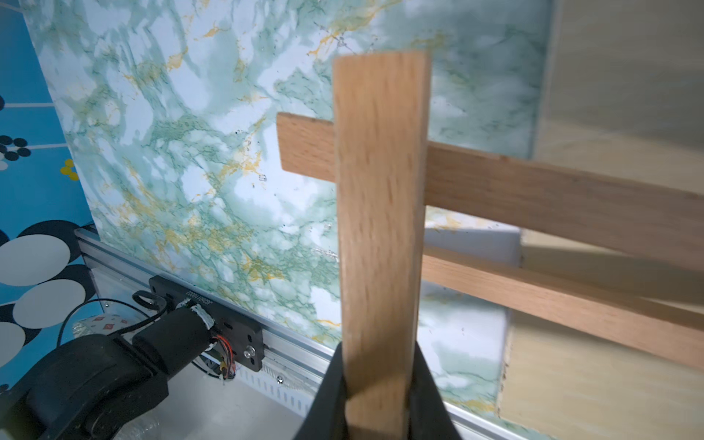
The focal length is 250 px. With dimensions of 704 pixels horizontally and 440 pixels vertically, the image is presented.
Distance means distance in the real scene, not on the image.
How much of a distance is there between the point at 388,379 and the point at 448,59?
6.13 inches

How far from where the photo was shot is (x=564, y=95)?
0.130 metres

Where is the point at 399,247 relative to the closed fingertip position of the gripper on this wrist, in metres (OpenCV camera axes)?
(0.007, -0.044, -0.040)

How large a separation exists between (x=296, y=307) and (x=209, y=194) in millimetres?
143

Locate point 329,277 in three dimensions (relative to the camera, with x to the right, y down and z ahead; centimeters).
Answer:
(-3.3, 5.4, 22.7)

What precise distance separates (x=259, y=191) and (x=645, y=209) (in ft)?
0.784

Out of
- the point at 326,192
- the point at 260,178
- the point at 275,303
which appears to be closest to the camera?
the point at 326,192

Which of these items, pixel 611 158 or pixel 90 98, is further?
pixel 90 98

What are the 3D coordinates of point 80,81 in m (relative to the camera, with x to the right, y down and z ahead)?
(-0.332, -0.145, 0.286)

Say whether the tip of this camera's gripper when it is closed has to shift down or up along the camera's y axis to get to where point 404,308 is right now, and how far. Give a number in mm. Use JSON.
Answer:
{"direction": "up", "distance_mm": 30}

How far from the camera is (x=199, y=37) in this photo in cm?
20.8

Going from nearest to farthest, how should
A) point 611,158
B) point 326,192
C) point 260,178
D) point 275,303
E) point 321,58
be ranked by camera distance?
1. point 611,158
2. point 321,58
3. point 326,192
4. point 260,178
5. point 275,303

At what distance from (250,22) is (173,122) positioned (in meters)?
0.132

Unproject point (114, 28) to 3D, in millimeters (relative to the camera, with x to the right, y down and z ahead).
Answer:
(-248, -171, 242)

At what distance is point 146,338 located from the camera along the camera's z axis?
0.880 feet

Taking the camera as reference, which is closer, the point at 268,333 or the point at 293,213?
the point at 293,213

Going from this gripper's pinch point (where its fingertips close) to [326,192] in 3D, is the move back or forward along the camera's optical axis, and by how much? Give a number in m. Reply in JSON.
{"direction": "forward", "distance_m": 0.107}

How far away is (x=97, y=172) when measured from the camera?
1.074 feet

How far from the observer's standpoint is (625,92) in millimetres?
120

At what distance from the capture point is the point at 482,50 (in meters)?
0.138

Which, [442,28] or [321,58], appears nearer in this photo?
[442,28]

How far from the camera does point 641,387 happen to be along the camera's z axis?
0.151 meters

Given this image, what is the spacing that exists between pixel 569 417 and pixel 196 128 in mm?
378

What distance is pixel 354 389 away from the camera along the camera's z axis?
67 millimetres

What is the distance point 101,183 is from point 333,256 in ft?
1.173

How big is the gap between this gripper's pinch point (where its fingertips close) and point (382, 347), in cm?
3.8

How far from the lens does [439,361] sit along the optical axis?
20.6 centimetres
